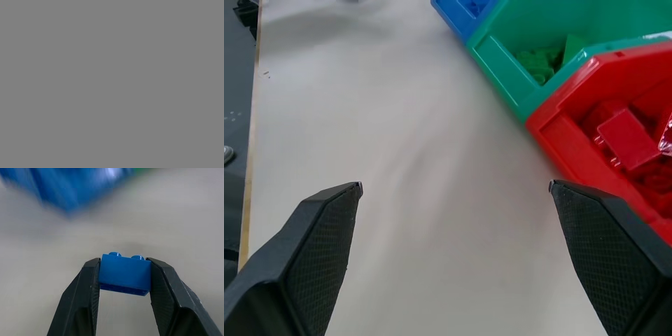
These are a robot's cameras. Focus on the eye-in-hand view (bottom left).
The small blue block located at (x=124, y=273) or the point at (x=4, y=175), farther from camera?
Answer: the point at (x=4, y=175)
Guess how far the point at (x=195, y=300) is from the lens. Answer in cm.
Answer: approx. 6.2 centimeters
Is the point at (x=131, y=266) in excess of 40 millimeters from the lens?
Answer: yes
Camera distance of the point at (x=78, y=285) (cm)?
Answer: approx. 7.0 centimeters
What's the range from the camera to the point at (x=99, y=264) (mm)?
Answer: approx. 90 millimeters
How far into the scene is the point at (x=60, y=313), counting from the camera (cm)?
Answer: approx. 6.0 centimeters
